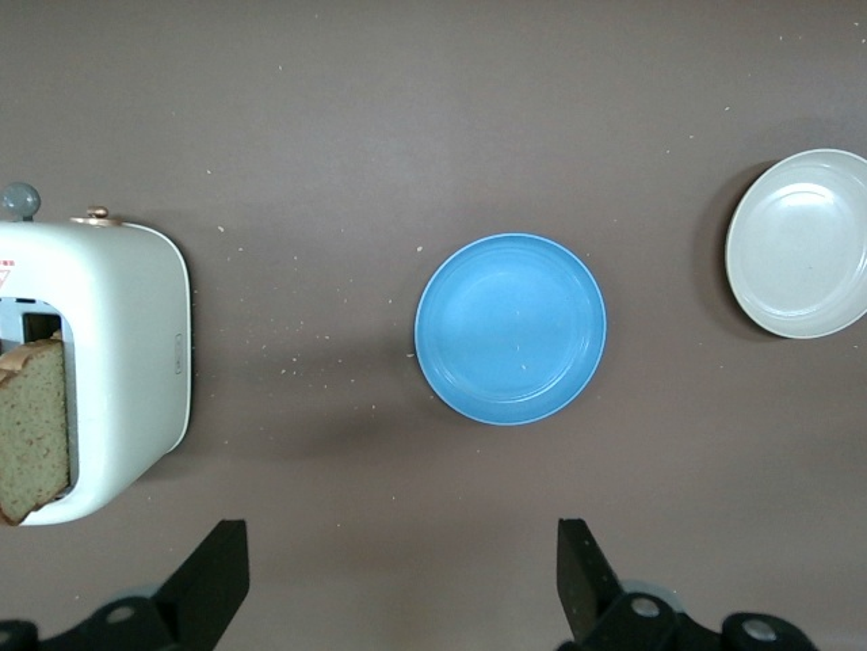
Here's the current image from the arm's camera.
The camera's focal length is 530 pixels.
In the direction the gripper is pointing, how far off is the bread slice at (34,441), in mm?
Roughly 179 mm ahead of the tips.

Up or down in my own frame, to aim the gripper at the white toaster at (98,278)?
It's up in the gripper's frame.

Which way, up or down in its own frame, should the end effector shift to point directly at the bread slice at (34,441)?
Shift down.

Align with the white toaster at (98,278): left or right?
I'm going with left.

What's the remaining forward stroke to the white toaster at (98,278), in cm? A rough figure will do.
Close to 21 cm.

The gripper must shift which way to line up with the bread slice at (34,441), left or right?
left

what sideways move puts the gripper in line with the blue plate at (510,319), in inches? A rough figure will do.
Looks like 3 in right.

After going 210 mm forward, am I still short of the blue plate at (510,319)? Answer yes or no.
Yes

